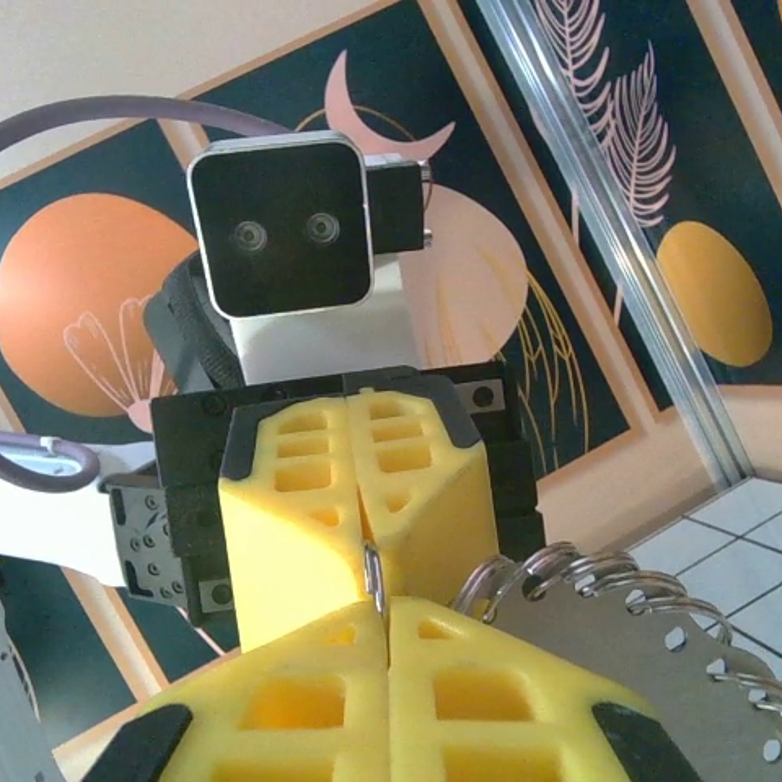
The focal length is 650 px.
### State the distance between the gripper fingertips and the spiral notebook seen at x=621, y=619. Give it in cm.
4.1 cm

